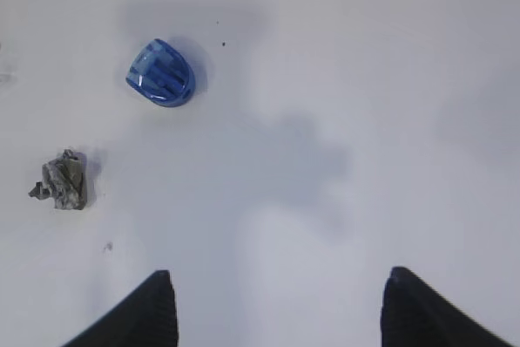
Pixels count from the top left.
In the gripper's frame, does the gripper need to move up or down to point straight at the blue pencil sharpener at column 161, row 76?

up

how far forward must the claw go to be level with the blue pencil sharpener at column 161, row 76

around 0.186 m

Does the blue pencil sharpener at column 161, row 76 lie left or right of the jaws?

left

